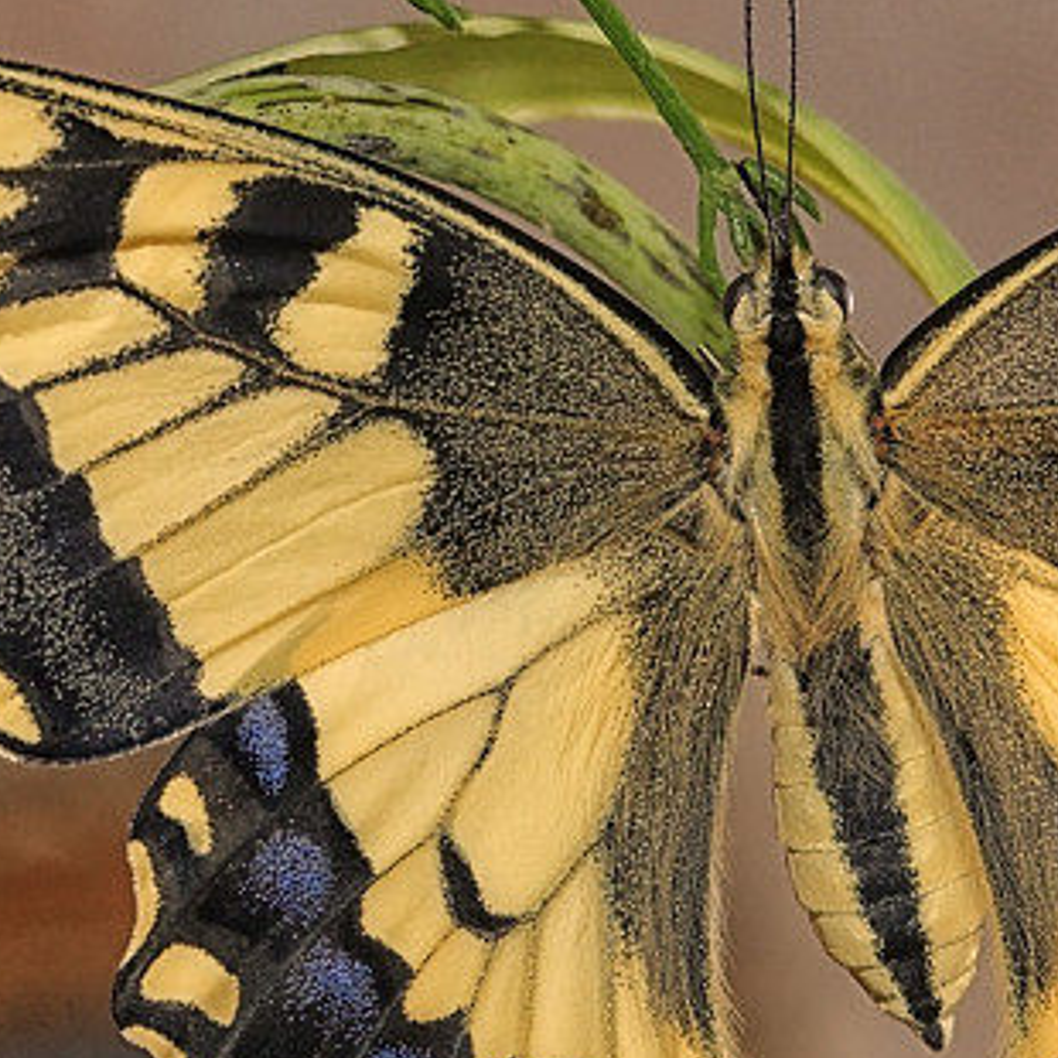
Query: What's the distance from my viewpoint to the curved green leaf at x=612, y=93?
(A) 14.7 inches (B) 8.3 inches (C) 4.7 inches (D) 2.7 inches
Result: (C)
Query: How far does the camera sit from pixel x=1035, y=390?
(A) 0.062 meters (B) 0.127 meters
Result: (B)
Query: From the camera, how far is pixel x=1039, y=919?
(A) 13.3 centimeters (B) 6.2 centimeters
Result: (A)
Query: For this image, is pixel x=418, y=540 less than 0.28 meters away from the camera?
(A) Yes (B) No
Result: (A)
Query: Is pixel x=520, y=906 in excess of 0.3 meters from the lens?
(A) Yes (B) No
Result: (B)
